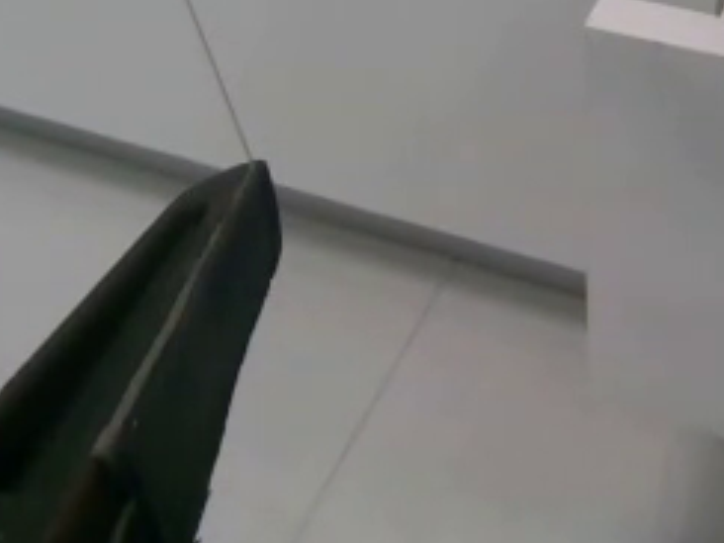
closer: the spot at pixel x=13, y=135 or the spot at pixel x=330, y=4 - The spot at pixel x=330, y=4
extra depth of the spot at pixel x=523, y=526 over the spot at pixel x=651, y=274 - 17.4 inches
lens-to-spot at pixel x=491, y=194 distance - 30.6 inches
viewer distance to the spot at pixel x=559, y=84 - 25.4 inches
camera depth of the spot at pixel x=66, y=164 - 45.2 inches
